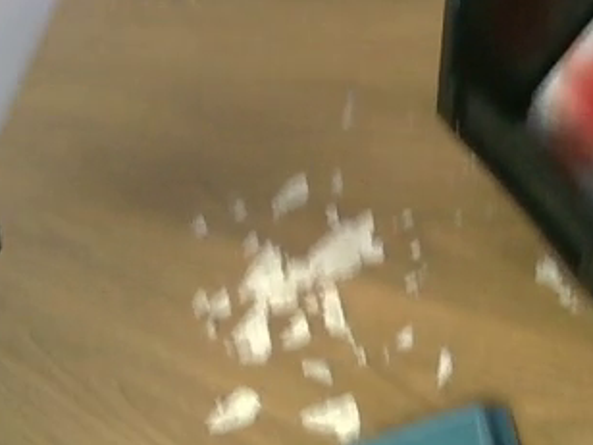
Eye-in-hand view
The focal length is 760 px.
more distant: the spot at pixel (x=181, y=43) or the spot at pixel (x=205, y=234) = spot at pixel (x=181, y=43)
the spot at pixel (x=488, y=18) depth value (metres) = 0.295
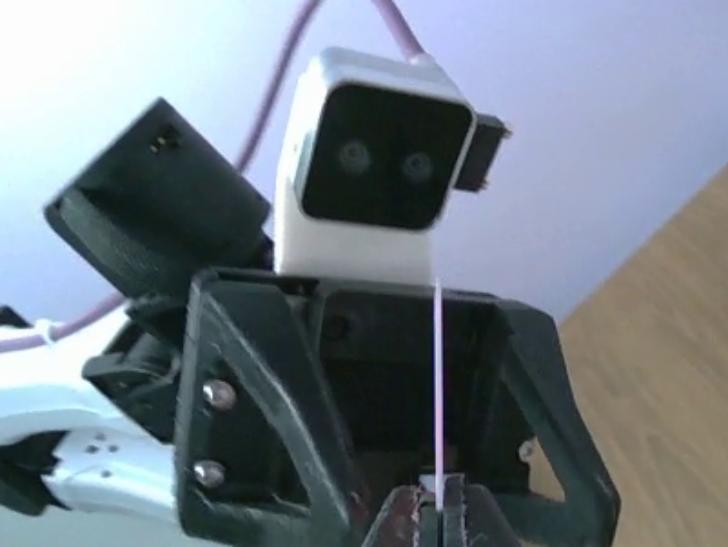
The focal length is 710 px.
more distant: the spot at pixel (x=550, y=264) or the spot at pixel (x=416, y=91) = spot at pixel (x=550, y=264)
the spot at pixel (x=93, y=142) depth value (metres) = 0.666
